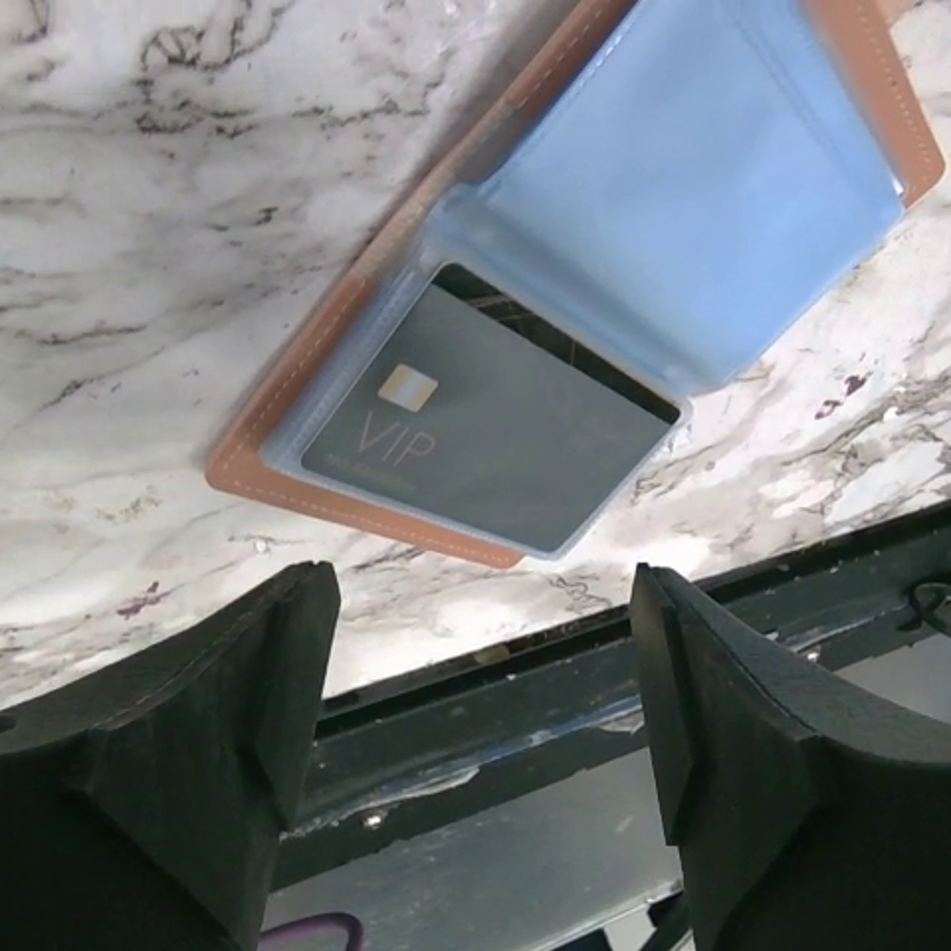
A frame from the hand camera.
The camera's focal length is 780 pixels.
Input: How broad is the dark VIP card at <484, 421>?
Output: Roughly 5.3 cm.
